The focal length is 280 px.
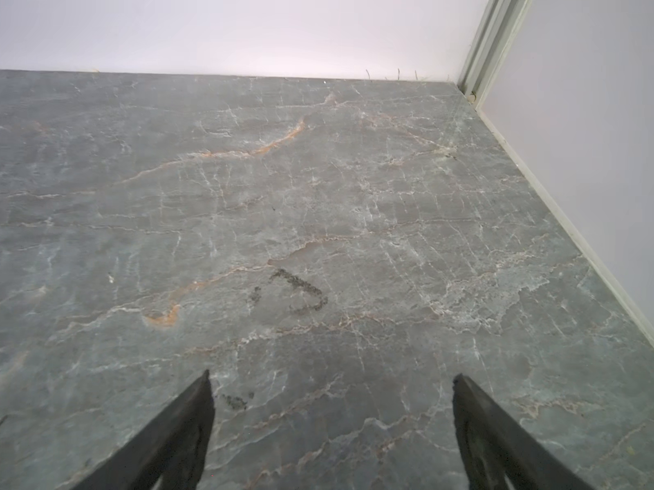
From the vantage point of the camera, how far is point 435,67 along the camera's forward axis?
399 mm

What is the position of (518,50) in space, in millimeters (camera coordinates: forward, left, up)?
(314, -227, 216)

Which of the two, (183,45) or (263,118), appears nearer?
(263,118)

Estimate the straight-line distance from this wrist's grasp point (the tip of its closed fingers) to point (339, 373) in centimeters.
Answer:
6.4

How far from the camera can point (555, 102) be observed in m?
0.269

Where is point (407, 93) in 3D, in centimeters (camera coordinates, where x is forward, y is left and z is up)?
(34.7, -10.4, 18.3)

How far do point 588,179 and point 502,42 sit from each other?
0.701ft

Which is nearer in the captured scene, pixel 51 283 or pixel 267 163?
pixel 51 283

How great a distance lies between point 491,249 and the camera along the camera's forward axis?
213 millimetres

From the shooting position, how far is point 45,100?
29.2 centimetres

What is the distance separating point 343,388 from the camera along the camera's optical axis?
153 mm

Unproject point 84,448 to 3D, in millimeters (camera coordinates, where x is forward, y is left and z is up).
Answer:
(133, 112, -88)

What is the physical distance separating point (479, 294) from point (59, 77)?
486 millimetres

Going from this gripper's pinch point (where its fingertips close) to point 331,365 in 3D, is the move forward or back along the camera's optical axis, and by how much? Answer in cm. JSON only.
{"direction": "forward", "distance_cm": 6.3}

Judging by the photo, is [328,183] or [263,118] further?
[263,118]

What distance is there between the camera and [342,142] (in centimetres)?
28.0

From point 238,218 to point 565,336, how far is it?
9.41 inches

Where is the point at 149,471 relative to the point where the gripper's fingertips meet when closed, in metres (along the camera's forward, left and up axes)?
(-0.030, 0.042, -0.001)

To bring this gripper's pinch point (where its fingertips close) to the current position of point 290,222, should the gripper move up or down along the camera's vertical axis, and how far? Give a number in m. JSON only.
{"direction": "up", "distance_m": 0.064}

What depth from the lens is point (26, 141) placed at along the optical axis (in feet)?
0.832

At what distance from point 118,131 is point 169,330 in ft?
0.705

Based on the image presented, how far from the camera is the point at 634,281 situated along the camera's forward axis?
197 millimetres

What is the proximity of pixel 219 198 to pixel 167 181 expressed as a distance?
50mm

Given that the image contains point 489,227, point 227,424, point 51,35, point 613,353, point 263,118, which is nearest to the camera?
point 227,424

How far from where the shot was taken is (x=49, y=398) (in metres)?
0.144

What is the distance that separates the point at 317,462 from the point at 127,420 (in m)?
0.095

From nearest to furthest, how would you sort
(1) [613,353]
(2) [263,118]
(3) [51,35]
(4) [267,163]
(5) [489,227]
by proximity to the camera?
(1) [613,353] < (5) [489,227] < (4) [267,163] < (2) [263,118] < (3) [51,35]
